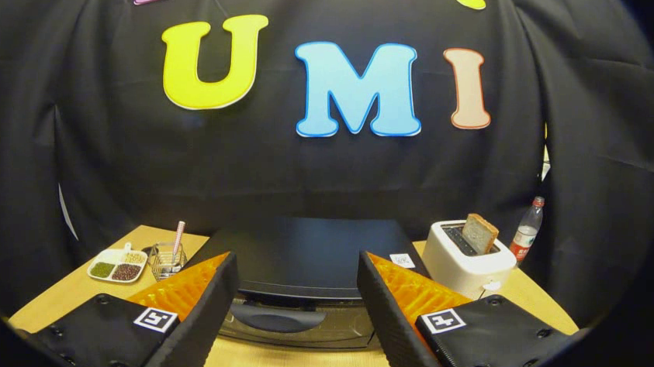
Query: From where this photo was taken, how far away is the spot at column 309, row 131? (Unit: centimetres) Number only.
Result: 63.0
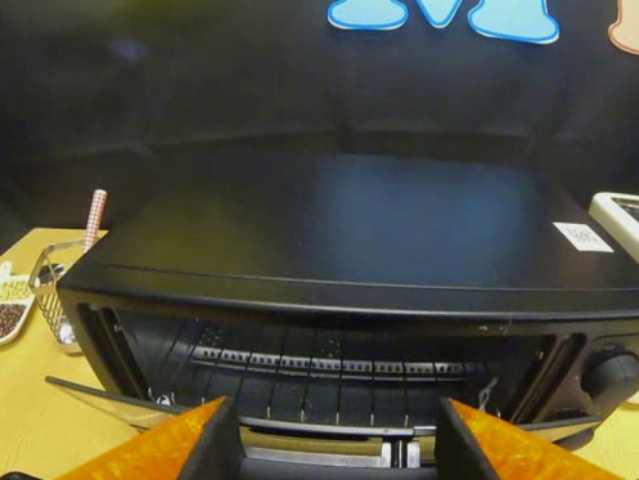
Query: From where this photo was taken, how far away is the black toaster oven located at column 361, row 245? (Unit: centimetres) Number only.
Result: 21.6
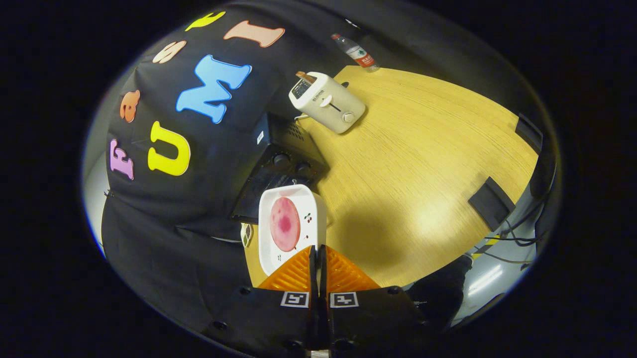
Query: From where this photo was taken, how far away is the spot at column 322, row 100? (Unit: centimetres) Number only.
Result: 32.7
